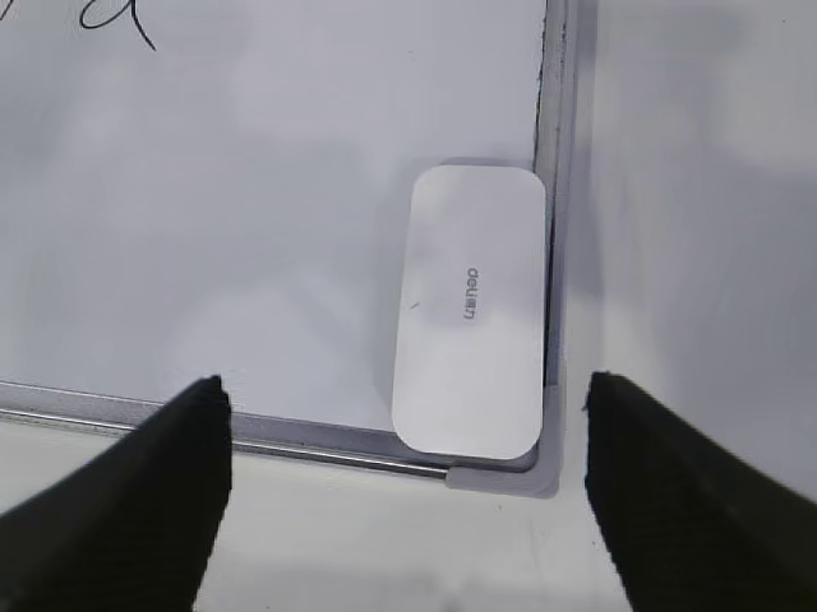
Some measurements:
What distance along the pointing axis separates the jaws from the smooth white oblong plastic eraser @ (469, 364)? around 4.9in
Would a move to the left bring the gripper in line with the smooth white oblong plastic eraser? no
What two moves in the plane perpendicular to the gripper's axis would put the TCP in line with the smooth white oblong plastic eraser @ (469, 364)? right by 1.1in, then down by 2.6in
